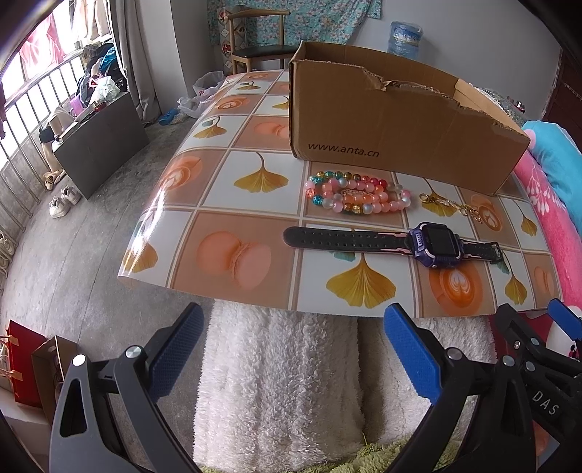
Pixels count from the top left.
Camera-to-point <197, 71> range? Tell me briefly.

Roughly 1182 mm.

Distance of point <386, 360> from the lens? Tell me briefly.

About 170 mm from the camera.

Compare the depth of point <266, 327> and point <104, 215>. Which is farther? Tell me briefly.

Point <104, 215> is further away.

camera to point <447, 107> distance pls
Tell me briefly.

I'd say 144 mm.

Depth estimate for point <343, 197>, please. Tell me briefly.

200 mm, roughly.

Is it more than 120 mm from the camera to point <220, 374>? Answer yes or no.

Yes.

What is the direct line distance between point <197, 71> and point <343, 197>? Tell me briefly.

About 1749 mm, straight-line.

how far away is point <266, 327> from point <386, 360>
Tell me briefly.

The distance is about 113 mm.

